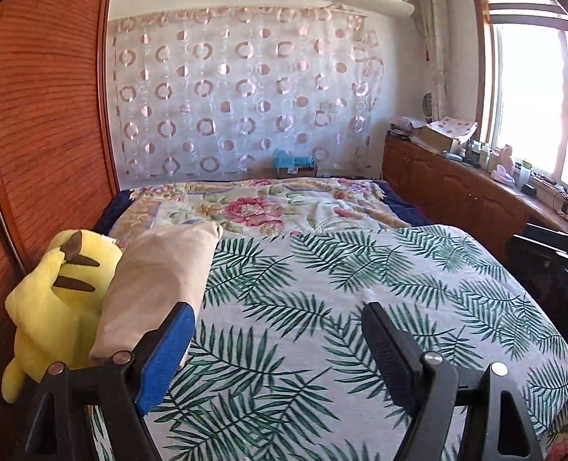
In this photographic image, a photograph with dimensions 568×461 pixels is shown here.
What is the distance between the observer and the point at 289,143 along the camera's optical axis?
1.996 m

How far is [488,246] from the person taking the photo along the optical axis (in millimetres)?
1169

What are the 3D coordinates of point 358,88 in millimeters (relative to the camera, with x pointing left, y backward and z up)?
(-619, -1821, 1176)

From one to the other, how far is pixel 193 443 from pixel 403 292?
31.0 cm

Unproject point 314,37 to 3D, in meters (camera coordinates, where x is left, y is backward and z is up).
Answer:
(-0.246, -1.566, 1.507)

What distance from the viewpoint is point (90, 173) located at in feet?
2.601

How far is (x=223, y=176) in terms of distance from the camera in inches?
78.77

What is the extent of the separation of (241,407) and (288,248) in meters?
0.256

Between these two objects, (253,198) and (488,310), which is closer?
(488,310)

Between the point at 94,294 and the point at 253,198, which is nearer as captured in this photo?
the point at 94,294

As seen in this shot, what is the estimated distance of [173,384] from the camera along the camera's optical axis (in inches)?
7.79

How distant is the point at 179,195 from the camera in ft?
3.820

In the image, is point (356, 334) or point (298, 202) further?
point (298, 202)

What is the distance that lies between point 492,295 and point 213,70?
2.002m

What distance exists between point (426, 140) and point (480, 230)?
838 millimetres

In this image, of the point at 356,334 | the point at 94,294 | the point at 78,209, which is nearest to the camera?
the point at 356,334

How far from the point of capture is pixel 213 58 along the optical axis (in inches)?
60.20

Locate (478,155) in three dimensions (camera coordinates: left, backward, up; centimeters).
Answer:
(-139.4, -138.6, 55.4)

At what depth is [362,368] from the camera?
225 mm

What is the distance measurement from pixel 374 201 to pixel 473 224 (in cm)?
71.8

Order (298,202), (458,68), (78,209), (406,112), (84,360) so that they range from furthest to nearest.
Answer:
(406,112)
(458,68)
(298,202)
(78,209)
(84,360)

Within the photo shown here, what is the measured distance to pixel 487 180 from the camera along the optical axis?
1.141 m

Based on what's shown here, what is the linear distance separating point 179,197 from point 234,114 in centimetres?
96.8
